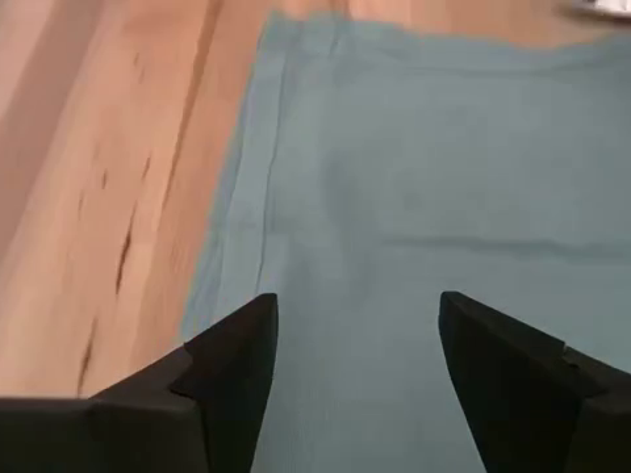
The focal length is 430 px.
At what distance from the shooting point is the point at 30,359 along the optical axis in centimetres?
15.0

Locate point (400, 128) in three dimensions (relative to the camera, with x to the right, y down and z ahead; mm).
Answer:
(39, -50, 196)

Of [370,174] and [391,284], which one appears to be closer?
[391,284]

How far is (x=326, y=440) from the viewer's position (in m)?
0.136

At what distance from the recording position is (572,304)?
15.5 centimetres

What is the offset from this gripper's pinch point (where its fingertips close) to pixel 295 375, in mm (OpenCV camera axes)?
(-19, 27, 37)

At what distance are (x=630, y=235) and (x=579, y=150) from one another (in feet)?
0.146

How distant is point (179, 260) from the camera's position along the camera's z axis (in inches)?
6.57

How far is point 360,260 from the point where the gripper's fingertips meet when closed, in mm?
57

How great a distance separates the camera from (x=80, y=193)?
7.19 inches

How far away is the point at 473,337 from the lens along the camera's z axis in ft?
0.282

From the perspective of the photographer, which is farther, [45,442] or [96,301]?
[96,301]

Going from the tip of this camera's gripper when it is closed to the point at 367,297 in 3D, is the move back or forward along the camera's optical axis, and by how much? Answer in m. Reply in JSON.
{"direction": "forward", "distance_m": 0.049}

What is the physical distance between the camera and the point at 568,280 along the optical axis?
0.159 m

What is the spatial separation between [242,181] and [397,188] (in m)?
0.066

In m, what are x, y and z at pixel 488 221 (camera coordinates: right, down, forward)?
(0.070, -0.006, 0.172)

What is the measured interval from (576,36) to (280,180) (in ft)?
0.588

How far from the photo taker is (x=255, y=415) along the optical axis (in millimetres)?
82

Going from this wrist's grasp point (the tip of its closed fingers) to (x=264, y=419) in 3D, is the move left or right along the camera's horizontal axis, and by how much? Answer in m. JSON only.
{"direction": "left", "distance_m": 0.029}

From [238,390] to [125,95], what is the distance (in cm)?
18.5

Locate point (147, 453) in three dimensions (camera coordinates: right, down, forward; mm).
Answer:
(-17, 22, 42)

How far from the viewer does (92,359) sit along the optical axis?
0.492 ft

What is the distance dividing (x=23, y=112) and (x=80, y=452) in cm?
22.2

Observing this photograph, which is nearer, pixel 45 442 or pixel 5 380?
pixel 45 442

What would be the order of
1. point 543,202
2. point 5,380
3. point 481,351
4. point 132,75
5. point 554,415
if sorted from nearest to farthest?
point 554,415 < point 481,351 < point 5,380 < point 543,202 < point 132,75

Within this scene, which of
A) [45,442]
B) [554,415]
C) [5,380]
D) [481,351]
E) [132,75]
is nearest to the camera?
[45,442]

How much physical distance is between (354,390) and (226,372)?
8.8cm
